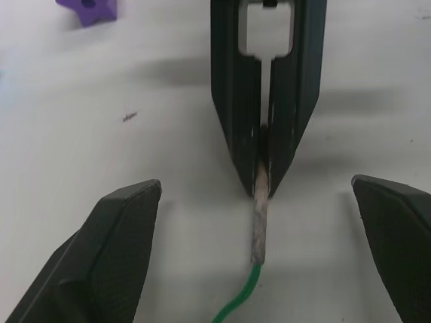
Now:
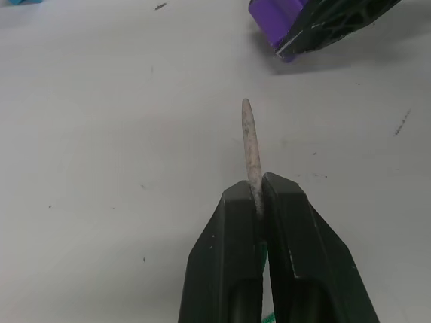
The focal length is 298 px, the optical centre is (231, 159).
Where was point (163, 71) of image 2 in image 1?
hidden
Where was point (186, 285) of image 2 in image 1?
on the gripper
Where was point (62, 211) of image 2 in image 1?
out of view
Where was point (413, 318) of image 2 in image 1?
out of view
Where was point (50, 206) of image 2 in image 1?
out of view
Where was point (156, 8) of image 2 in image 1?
[124, 119]
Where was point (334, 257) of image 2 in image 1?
on the gripper
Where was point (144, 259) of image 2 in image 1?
out of view
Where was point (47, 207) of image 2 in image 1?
out of view
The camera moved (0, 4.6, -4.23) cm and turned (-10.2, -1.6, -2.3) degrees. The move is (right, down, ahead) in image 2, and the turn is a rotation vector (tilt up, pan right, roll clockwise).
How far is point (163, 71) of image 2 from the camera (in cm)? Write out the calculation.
Same point in image 1: hidden, so can't triangulate
Depth: about 16.3 cm
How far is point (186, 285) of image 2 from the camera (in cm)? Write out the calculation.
Same point in image 1: it moves with the camera, so can't triangulate
Depth: about 6.2 cm
